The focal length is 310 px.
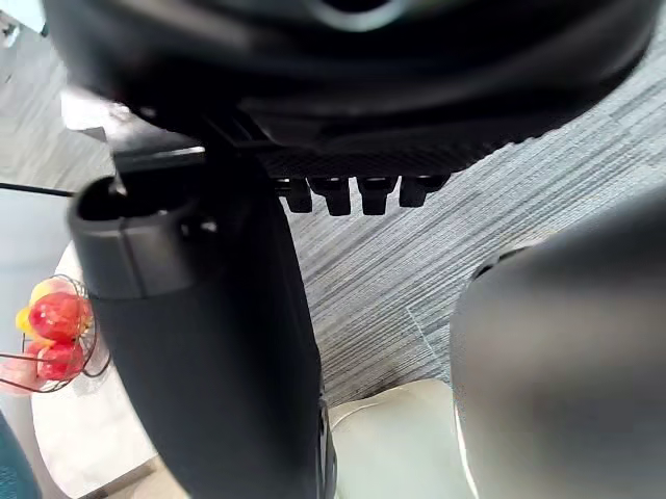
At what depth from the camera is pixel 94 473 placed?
55.8 cm

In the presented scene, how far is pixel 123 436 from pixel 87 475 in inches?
5.12

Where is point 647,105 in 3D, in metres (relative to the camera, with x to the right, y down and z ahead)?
(0.528, -0.255, 0.521)

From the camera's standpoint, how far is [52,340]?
573mm

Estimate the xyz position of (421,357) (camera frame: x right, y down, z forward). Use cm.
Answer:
(16.1, 20.1, 61.1)

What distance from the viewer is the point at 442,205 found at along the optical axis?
65.5 cm

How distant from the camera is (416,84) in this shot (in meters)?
0.05

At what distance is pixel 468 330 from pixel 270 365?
4.1cm

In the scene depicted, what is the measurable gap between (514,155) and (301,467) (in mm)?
684

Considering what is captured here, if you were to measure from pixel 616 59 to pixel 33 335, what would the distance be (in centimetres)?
82.2

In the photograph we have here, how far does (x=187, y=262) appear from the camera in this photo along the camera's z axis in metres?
0.05

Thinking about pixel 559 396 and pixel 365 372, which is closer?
pixel 559 396

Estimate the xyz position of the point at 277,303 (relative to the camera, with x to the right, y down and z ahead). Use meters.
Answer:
(-0.013, 0.010, 0.066)

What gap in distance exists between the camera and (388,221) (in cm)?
70.6

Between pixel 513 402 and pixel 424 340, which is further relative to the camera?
pixel 424 340

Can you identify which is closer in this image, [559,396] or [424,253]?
[559,396]

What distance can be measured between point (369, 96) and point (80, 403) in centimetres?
83.8

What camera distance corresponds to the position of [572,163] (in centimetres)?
55.8

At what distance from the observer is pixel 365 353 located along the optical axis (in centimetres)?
66.6

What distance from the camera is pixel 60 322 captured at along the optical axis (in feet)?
1.87

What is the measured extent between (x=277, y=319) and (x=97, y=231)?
0.04 metres
